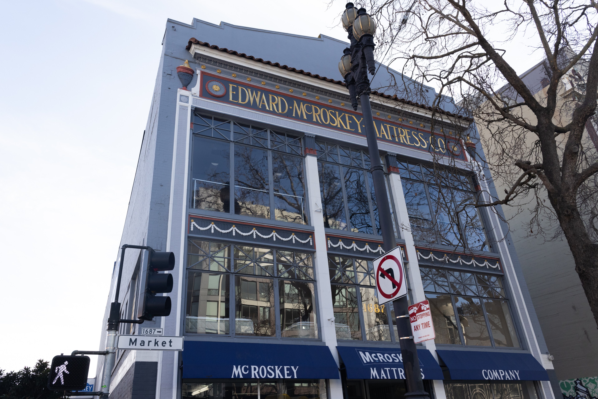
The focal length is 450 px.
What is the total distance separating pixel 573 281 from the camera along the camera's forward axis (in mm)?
20828

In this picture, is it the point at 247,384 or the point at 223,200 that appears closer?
the point at 247,384

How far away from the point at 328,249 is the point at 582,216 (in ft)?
46.5

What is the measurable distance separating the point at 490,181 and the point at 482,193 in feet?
9.31

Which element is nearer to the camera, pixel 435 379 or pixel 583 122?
pixel 583 122

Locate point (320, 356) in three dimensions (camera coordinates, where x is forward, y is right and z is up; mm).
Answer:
(11500, 555, -4042)

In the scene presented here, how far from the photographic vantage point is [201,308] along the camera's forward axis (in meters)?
11.2

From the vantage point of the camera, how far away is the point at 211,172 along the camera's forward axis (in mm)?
13211

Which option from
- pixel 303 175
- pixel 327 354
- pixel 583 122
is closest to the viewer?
pixel 583 122

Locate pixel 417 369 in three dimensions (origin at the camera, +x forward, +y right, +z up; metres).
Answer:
(5.65, 1.50, -2.14)

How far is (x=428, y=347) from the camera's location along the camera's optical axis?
44.6ft

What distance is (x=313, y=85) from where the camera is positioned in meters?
15.9

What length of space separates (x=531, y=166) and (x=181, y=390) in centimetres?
940

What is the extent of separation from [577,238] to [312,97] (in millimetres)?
9740

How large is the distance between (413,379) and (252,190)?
886cm

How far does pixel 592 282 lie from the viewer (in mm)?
8711

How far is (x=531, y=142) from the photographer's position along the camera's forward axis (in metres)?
22.0

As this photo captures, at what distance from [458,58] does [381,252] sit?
6.51 metres

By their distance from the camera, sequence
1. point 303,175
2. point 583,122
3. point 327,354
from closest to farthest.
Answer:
point 583,122
point 327,354
point 303,175

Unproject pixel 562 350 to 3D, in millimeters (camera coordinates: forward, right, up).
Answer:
(20578, 12131, -6945)

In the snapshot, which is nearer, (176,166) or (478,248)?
(176,166)

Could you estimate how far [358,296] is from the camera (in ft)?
44.1

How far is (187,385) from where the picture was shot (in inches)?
403
